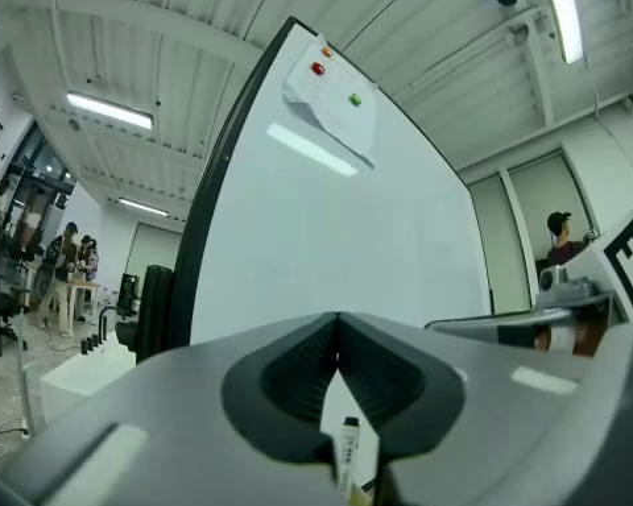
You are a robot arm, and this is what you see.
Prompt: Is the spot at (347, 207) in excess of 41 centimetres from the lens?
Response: no

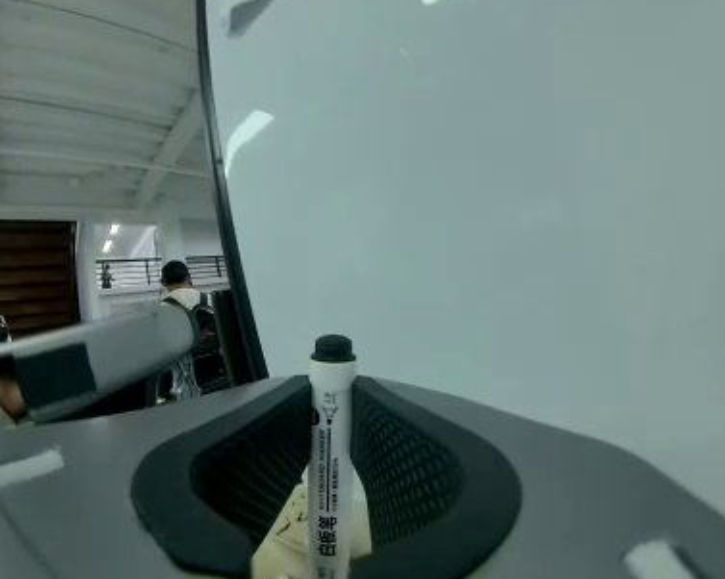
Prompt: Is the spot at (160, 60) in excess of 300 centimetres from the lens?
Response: no

